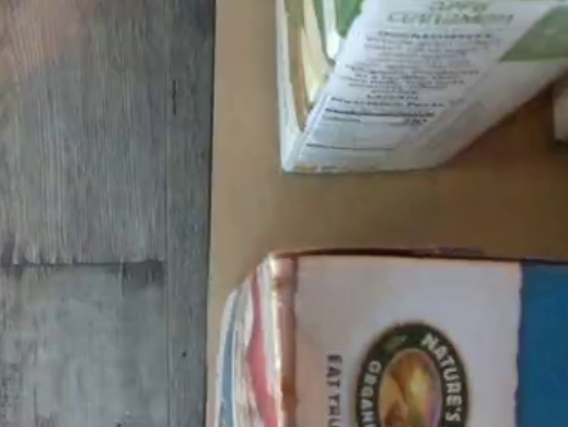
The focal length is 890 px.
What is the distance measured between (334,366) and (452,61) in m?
0.09

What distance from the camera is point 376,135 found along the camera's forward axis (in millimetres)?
298

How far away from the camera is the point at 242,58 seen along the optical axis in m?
0.38

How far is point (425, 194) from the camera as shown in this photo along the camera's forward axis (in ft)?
1.23

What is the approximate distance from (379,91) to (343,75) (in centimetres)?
1.6

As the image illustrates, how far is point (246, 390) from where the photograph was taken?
23.1 centimetres

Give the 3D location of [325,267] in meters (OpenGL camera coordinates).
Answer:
(0.008, -0.010, -0.170)

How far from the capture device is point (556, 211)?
14.89 inches

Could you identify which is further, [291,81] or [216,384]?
[216,384]

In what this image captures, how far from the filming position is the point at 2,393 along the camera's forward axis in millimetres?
434

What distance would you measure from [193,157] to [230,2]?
96 millimetres

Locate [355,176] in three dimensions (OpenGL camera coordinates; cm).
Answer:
(3.0, 1.5, -37.6)

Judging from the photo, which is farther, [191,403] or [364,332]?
[191,403]

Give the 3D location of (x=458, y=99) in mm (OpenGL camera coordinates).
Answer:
(48, 32, -257)

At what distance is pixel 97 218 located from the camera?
0.45m

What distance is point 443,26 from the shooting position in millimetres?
198

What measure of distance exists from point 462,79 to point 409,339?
9.1 centimetres

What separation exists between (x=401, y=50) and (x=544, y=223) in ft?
0.61

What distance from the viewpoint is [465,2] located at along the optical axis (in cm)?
18.4

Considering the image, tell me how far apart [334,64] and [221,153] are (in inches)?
6.07

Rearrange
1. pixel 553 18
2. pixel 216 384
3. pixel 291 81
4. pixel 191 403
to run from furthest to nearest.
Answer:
pixel 191 403 > pixel 216 384 > pixel 291 81 > pixel 553 18

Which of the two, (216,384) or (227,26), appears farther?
(227,26)

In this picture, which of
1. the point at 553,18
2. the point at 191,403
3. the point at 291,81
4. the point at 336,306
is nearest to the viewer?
the point at 336,306
